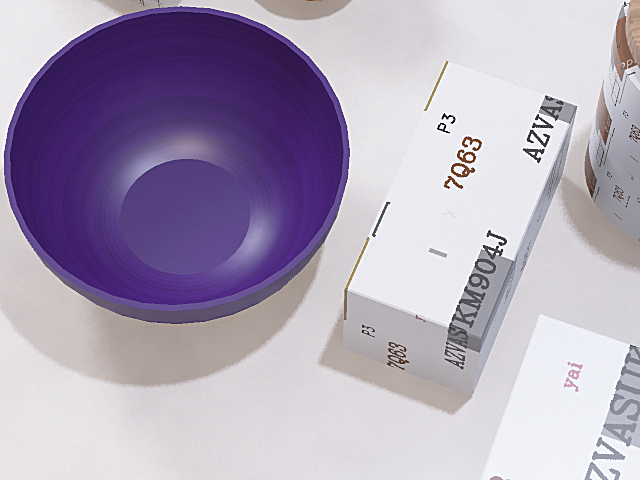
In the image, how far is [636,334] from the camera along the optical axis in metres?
1.008

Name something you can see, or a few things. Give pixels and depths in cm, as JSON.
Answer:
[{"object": "bowl", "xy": [177, 163], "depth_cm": 104.5}]

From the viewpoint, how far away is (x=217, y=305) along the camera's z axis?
3.082 feet

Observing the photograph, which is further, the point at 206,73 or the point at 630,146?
the point at 206,73

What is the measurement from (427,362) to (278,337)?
0.077 meters

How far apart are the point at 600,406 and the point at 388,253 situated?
0.162 meters

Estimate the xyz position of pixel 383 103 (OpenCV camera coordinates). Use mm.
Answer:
(33, -70, 1065)

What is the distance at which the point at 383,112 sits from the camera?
106.3 cm

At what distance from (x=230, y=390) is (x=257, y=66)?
16.1 centimetres

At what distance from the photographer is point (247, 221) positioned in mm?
1031

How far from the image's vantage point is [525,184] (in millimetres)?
966

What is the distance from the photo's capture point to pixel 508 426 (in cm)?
81.8

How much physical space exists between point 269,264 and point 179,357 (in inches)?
2.46

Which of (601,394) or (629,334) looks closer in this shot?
(601,394)

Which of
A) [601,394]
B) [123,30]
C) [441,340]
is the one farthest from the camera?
[123,30]

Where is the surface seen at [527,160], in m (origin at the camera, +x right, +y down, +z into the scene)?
(0.097, -0.037, 0.971)

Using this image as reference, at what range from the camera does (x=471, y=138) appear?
0.976 meters

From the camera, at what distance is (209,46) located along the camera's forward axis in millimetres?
1026
